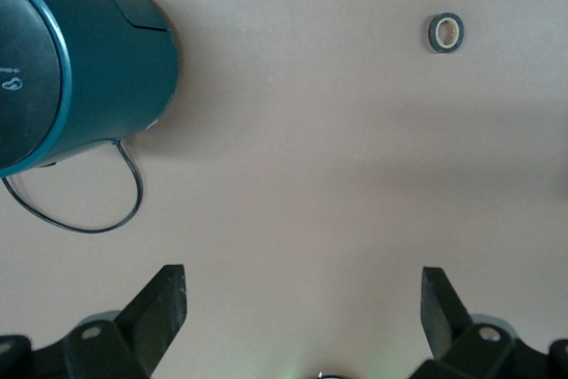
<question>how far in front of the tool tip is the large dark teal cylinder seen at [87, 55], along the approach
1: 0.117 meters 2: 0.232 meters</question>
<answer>2: 0.232 meters</answer>
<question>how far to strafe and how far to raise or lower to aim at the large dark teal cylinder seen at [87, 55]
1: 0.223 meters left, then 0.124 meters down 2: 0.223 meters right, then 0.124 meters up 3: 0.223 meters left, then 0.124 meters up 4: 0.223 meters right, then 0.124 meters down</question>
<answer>3: 0.223 meters left, then 0.124 meters up</answer>
